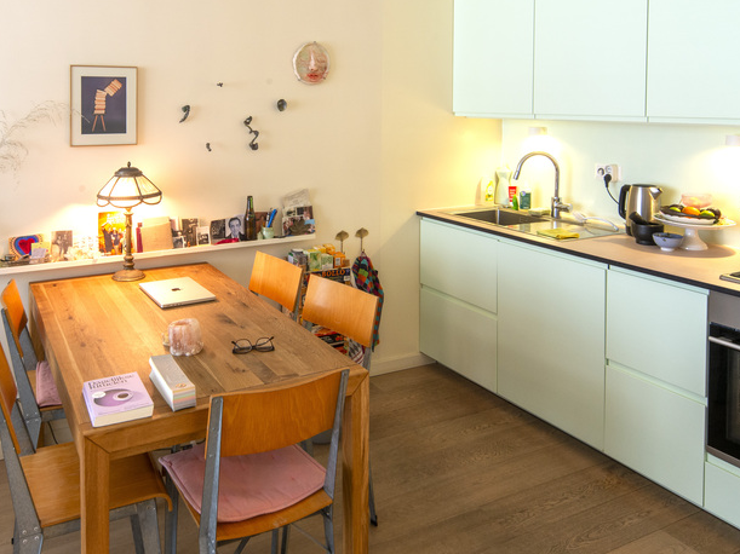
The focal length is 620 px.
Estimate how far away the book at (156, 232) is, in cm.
290.4
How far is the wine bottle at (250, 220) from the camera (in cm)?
316.5
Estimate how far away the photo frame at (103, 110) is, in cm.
285.5
